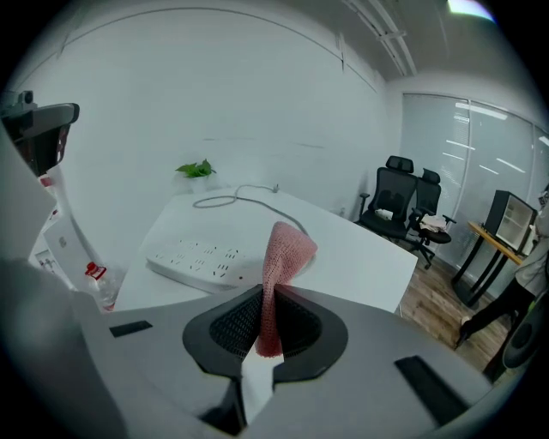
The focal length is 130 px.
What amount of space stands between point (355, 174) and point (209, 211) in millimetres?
1756

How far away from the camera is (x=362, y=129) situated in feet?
4.00

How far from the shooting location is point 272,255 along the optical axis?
111mm

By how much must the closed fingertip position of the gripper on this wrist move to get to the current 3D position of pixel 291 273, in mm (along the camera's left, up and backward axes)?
(-23, 4, -6)

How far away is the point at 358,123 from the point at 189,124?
169.4 centimetres

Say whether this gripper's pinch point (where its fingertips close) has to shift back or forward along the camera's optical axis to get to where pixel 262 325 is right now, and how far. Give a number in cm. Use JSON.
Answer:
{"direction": "back", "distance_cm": 2.1}

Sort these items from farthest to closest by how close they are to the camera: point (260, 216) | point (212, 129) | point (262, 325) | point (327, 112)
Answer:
point (327, 112)
point (212, 129)
point (260, 216)
point (262, 325)

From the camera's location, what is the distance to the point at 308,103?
0.82m

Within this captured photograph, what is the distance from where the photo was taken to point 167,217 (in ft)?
1.33

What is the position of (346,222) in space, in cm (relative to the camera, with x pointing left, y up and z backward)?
(-24.3, -0.7, -39.4)

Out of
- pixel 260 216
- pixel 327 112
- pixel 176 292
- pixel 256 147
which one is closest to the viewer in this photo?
pixel 176 292

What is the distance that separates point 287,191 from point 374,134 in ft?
5.42

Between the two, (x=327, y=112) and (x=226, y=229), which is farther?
(x=327, y=112)

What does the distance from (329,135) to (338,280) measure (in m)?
1.32

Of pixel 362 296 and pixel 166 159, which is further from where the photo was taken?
pixel 166 159

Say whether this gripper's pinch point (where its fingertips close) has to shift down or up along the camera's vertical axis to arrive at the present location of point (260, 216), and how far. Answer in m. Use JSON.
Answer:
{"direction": "up", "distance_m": 0.066}

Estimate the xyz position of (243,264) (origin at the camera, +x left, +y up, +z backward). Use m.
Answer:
(0.046, -0.067, -0.189)

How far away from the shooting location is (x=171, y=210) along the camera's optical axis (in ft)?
1.54

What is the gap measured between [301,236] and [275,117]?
98.8 centimetres

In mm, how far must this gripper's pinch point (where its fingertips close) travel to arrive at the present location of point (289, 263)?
27

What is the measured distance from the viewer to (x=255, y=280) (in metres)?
0.16

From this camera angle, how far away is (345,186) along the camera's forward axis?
1.47m

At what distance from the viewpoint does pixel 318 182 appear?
1215mm

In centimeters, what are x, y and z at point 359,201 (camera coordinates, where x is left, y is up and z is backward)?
(-137.1, 29.3, -182.4)

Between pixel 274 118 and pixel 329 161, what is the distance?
2.311ft

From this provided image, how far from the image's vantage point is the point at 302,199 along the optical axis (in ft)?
3.93

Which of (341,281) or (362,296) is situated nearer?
(362,296)
